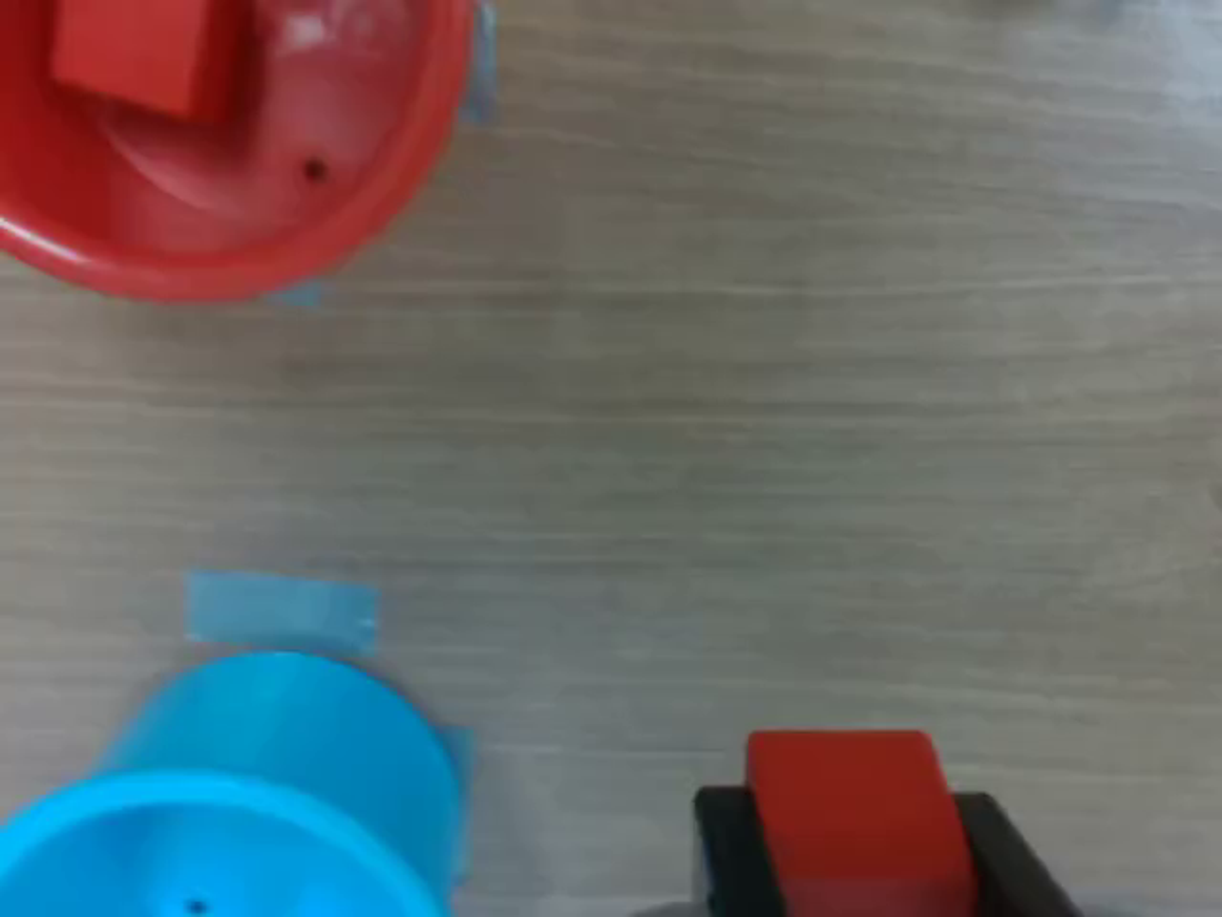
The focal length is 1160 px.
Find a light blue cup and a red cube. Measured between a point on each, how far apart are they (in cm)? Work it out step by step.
Light blue cup: at (277, 784), depth ≈ 21.0 cm
Red cube: at (163, 56), depth ≈ 21.3 cm
Offset in the image plane ≈ 13.3 cm
Depth offset = 21.3 − 21.0 = 0.3 cm
Total distance = √(offset in the image plane² + depth offset²) = √(13.3² + 0.3²) = 13.3 cm
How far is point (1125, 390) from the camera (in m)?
0.272
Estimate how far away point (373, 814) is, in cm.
22.0
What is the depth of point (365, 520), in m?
0.274
